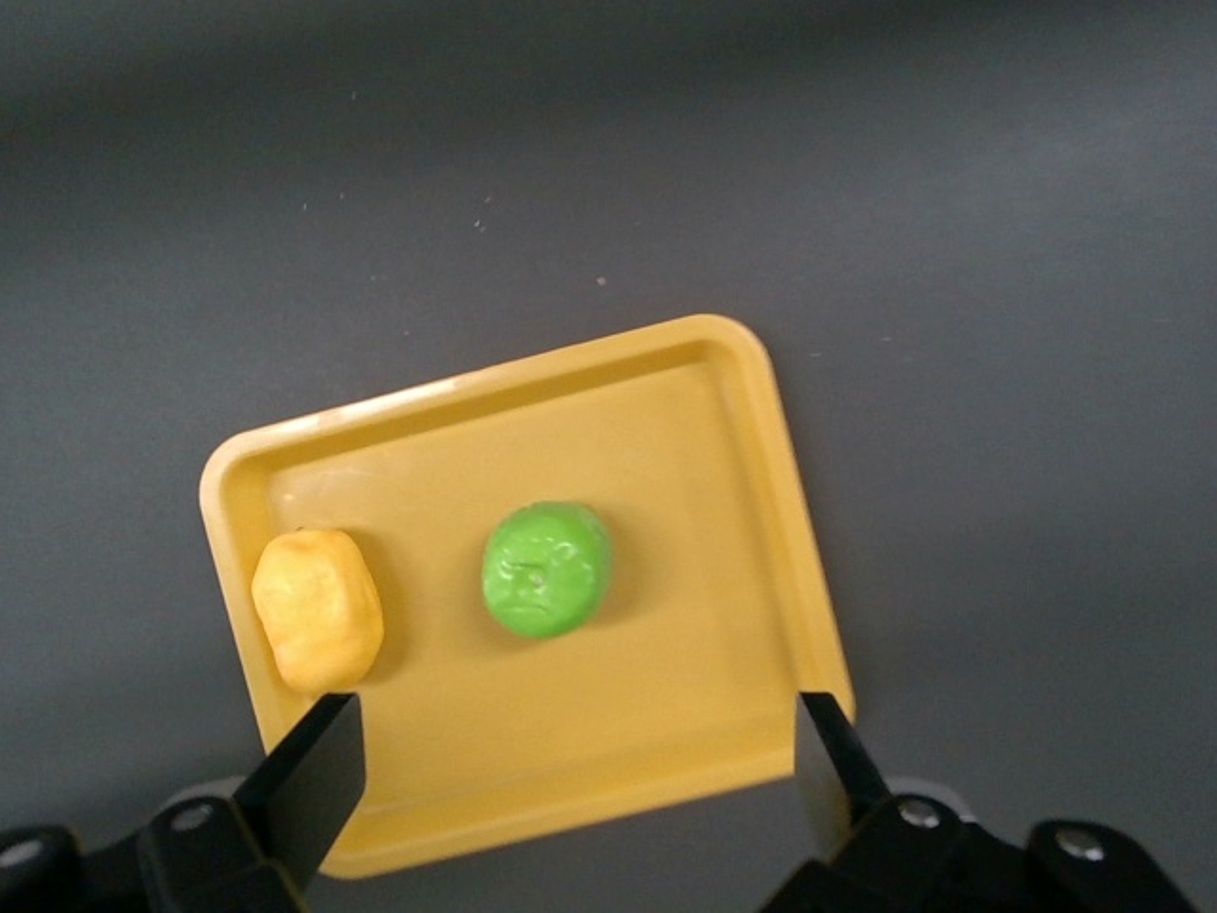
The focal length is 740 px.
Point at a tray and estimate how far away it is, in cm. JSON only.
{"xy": [647, 721], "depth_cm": 43.7}
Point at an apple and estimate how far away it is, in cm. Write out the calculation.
Location: (546, 565)
Endpoints: (546, 503), (546, 638)
Size in the image = 638 - 503 = 135 px
Real size ≈ 6.9 cm
Distance = focal length * real size / size in the image = 740 * 6.9 / 135 = 37.8 cm
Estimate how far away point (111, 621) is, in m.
0.441
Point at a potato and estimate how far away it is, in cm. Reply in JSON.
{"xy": [316, 607], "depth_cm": 37.6}
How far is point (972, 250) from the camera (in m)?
0.433
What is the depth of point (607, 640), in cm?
43.6
